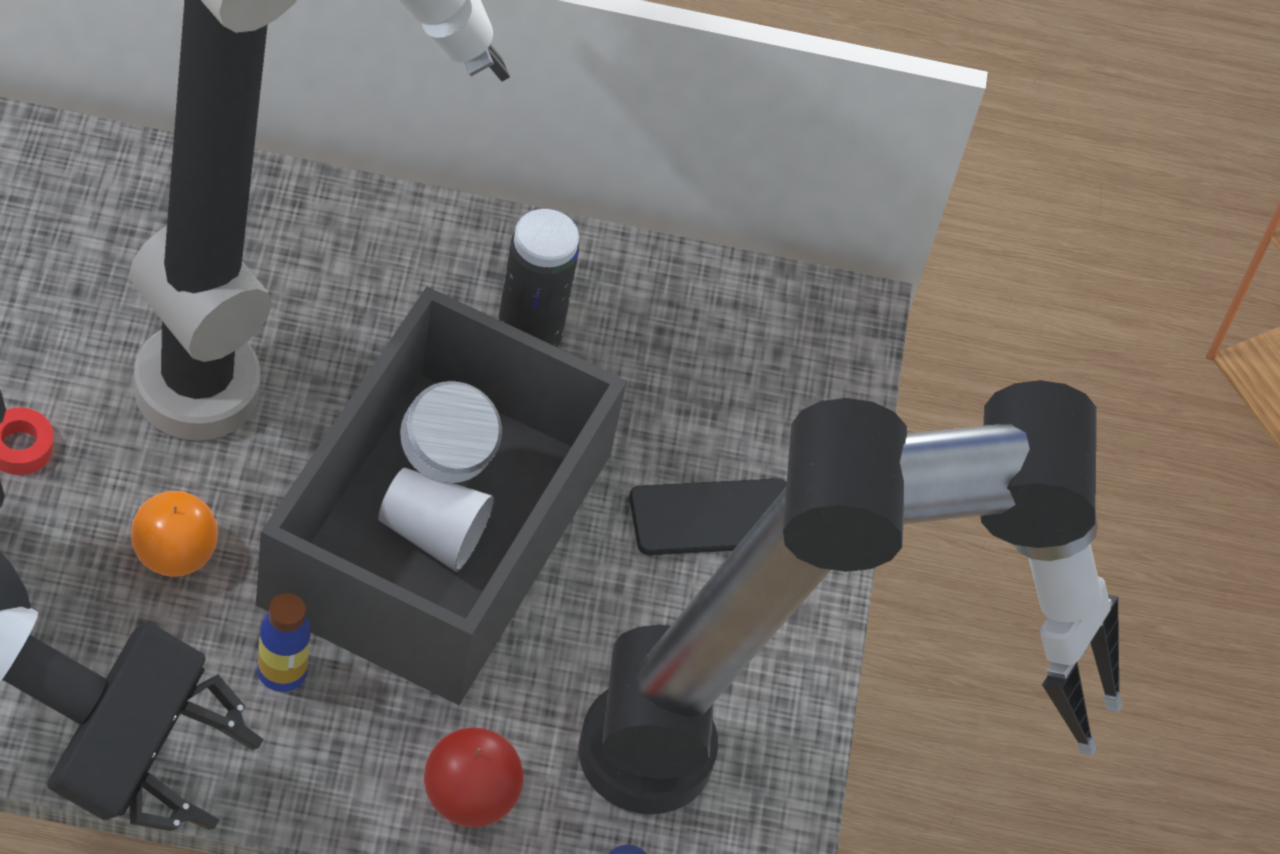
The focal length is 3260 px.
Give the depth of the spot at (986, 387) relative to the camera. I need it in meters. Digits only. 4.01
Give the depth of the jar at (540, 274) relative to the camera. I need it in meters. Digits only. 2.92
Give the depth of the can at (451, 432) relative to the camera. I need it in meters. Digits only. 2.84
